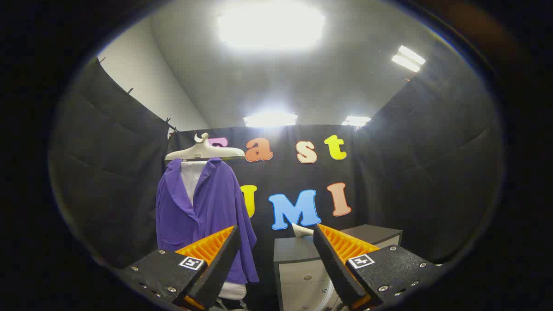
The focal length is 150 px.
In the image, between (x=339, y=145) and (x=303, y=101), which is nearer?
(x=339, y=145)

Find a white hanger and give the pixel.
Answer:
(203, 150)

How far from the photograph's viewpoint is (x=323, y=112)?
2.91 metres

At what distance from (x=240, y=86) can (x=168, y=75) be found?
1.28m

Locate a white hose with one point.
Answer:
[328, 295]

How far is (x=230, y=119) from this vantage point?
315.7 centimetres

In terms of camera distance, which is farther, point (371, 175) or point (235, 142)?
point (235, 142)

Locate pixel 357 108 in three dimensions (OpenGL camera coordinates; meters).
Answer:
(1.692, 1.142, -2.721)

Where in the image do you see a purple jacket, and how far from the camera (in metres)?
(206, 211), 0.432 metres

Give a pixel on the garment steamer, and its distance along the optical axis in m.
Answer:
[301,230], 0.676 m

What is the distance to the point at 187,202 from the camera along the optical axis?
1.463 feet

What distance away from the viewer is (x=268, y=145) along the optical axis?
1245mm

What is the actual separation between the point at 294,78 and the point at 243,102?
108.4cm

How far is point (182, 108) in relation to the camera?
210.0cm

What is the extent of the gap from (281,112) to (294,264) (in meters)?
2.93

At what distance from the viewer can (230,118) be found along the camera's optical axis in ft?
10.25

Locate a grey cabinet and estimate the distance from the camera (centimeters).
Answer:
(299,267), 35.0 centimeters

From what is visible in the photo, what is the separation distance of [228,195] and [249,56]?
2.14 metres

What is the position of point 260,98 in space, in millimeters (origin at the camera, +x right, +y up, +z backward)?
(-297, 1200, -2574)

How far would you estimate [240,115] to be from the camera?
3.05 m

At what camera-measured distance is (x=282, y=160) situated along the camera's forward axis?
1179mm

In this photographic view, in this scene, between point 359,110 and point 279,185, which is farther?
point 359,110
